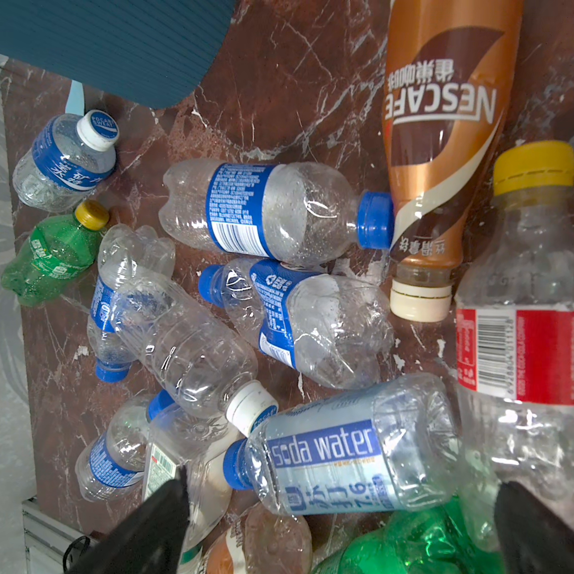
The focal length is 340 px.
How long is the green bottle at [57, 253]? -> 6.1 inches.
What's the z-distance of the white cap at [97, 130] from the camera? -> 13.1 inches.
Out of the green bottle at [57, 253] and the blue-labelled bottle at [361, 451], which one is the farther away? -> The green bottle.
